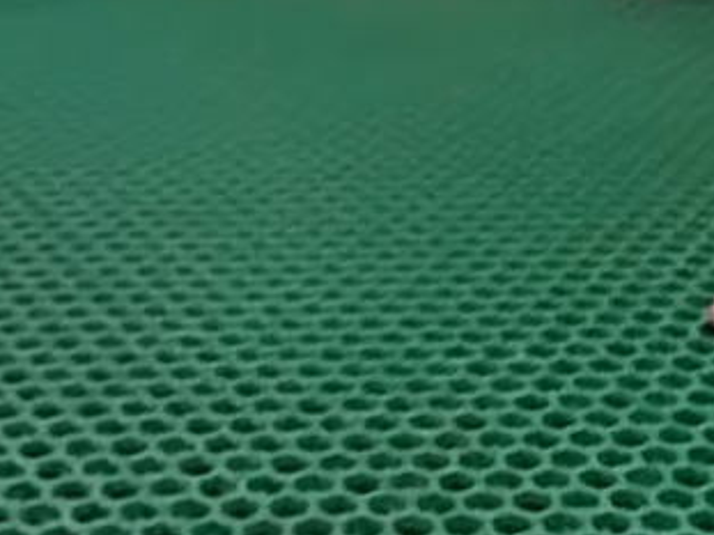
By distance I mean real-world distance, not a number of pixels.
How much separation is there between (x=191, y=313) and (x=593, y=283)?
126mm

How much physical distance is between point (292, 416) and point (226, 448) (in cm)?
2.3

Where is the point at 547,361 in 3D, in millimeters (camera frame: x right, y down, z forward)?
(55, 27, 482)

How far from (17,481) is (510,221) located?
21.3cm

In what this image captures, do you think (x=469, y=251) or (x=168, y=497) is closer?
(x=168, y=497)

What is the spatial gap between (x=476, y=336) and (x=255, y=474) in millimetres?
100

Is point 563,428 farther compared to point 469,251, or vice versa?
point 469,251

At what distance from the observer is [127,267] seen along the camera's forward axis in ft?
1.787

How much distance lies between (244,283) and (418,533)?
0.498 ft

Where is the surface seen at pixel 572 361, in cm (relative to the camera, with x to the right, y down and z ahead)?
(6.2, 2.7, 48.3)

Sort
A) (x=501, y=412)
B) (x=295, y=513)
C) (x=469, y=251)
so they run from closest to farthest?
(x=295, y=513)
(x=501, y=412)
(x=469, y=251)

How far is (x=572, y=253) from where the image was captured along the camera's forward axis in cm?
55.2

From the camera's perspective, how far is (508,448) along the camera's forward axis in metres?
0.439

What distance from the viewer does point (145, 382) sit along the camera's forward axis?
1.573 ft

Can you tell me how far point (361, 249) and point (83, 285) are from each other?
0.304ft

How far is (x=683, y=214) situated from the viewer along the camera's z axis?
0.597 m

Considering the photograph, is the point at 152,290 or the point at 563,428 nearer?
the point at 563,428

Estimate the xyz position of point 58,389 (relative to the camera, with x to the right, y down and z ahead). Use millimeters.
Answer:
(-83, 34, 473)

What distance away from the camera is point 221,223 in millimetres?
580

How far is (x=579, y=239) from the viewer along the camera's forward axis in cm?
56.4

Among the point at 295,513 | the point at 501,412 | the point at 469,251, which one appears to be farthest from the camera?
the point at 469,251

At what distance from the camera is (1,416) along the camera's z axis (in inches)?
18.16

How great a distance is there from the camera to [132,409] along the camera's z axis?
46.7 cm
